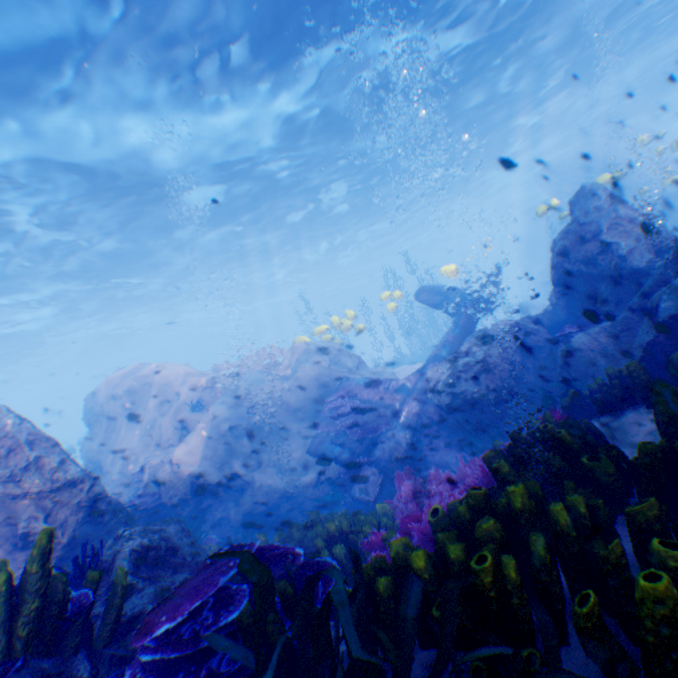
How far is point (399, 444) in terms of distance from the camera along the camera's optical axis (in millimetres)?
10801

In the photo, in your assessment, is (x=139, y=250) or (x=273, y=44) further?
(x=139, y=250)

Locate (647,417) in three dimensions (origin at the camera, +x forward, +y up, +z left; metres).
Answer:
(4.57, -0.88, -3.47)

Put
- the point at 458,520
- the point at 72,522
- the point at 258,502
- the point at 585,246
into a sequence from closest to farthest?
the point at 458,520 → the point at 72,522 → the point at 585,246 → the point at 258,502

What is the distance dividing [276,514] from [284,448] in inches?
66.6

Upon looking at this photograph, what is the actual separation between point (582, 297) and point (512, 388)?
10.5 ft

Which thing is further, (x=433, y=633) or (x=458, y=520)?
(x=458, y=520)

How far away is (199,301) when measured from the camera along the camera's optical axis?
4621 cm

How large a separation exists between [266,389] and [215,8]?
34.2ft

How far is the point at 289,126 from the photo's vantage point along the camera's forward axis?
1783cm

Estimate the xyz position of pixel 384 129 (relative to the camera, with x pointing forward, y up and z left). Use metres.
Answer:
(20.97, 10.46, -2.33)

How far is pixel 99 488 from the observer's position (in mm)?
8012

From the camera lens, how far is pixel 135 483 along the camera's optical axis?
13248 mm

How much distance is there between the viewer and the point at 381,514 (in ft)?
19.2

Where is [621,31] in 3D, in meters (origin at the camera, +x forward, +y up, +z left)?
(19.16, 14.67, -13.48)

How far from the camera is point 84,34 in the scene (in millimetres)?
10654

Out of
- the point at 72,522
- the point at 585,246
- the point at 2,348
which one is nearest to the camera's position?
the point at 72,522

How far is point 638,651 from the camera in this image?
2008 millimetres

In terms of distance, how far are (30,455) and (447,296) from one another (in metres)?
12.5

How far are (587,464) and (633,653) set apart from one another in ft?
4.13

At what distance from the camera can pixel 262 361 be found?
1616cm

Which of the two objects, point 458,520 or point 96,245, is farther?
point 96,245

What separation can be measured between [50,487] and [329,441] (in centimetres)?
617
